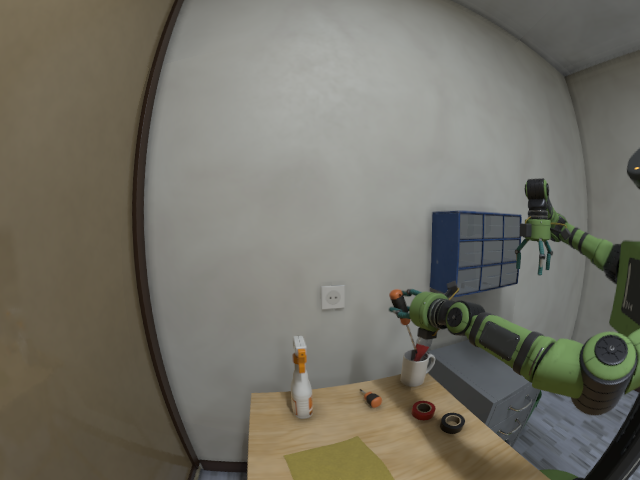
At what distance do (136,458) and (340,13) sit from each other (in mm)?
1826

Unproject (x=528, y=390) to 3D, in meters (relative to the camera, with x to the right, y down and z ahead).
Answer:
(0.768, 0.554, 0.585)

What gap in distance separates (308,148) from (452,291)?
620mm

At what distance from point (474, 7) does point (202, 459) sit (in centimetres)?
296.9

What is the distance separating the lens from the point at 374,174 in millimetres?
861

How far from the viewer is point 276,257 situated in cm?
81.6

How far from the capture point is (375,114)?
2.778 feet

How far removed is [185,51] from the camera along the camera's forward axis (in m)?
0.69

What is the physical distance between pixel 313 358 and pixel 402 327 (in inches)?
14.50

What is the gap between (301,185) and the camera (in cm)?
81.5

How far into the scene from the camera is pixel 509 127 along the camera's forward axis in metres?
0.99

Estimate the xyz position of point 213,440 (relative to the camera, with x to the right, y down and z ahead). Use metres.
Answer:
(-0.477, 0.898, 0.810)

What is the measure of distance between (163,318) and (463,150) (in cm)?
137.2

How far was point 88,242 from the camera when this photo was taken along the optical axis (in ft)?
1.47

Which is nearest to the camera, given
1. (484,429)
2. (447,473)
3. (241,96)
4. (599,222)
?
(447,473)

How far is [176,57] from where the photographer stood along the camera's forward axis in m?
0.68

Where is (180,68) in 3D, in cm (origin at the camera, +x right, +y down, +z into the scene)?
(-52.4, -64.4, 69.4)

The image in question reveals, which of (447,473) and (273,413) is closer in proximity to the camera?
(447,473)

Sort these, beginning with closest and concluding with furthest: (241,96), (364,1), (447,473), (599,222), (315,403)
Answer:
(447,473)
(315,403)
(241,96)
(364,1)
(599,222)

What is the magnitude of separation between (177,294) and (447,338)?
43.95 inches

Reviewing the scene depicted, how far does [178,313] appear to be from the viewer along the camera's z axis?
2.501 feet

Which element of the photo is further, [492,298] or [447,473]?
[492,298]

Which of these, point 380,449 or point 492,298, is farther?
point 492,298
